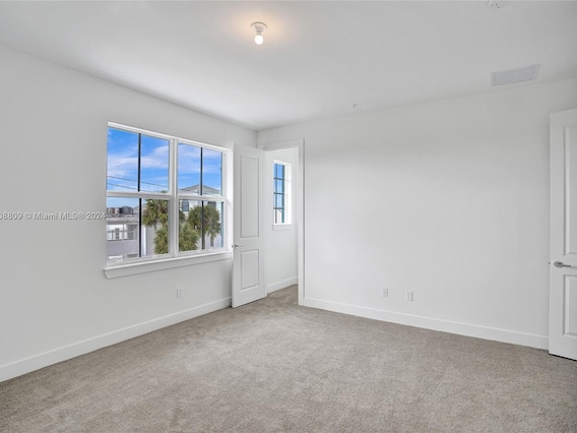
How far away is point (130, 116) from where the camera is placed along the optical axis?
3544 millimetres

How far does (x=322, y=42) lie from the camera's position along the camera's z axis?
250 centimetres

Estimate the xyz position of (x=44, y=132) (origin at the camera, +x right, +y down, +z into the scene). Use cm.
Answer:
(-210, -72, 290)

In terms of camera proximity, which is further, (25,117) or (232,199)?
(232,199)

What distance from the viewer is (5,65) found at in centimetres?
267

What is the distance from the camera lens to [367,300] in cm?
423

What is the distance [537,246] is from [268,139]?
377cm

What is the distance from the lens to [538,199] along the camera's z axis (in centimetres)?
319

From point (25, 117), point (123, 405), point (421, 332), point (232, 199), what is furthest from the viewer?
point (232, 199)

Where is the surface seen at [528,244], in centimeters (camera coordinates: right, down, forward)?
(245, 29, 324)

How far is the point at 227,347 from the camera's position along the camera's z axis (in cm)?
329

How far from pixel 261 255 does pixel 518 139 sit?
364 centimetres

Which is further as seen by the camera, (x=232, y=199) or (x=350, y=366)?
(x=232, y=199)

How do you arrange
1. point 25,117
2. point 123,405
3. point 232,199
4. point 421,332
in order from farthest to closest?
point 232,199 > point 421,332 > point 25,117 > point 123,405

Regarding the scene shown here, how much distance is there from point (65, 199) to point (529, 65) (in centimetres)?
432

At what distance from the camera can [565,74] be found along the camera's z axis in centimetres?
296

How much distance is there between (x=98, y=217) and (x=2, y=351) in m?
1.28

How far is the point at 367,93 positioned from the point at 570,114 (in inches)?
74.1

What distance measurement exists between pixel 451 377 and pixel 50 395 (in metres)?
3.07

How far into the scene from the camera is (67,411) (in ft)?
7.40

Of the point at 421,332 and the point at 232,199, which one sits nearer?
the point at 421,332

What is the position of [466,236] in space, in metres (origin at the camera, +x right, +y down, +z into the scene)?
(1.99, 0.22, 3.57)

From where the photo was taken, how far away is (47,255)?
9.54ft
